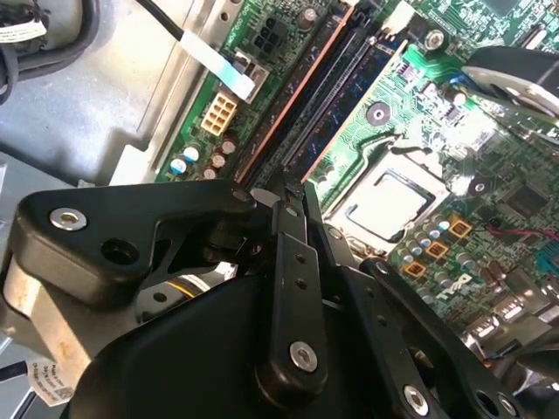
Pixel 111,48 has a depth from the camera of 0.17 m.
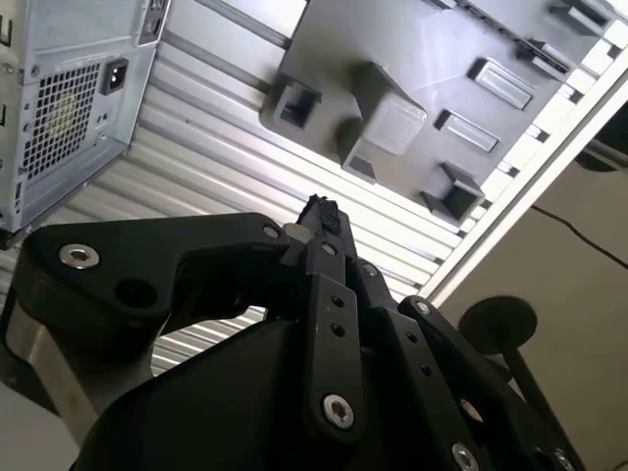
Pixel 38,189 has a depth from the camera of 0.25 m.
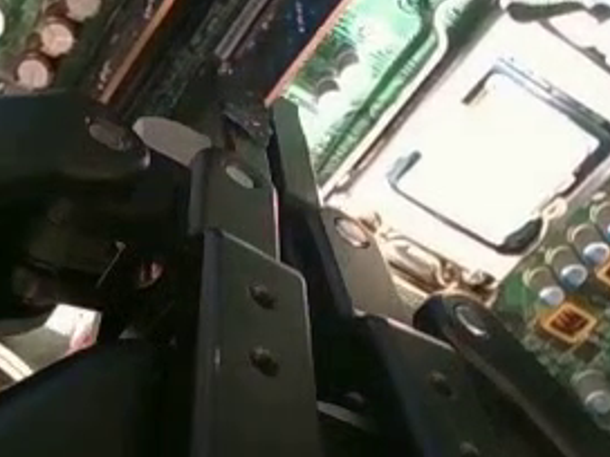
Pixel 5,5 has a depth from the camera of 0.16 m.
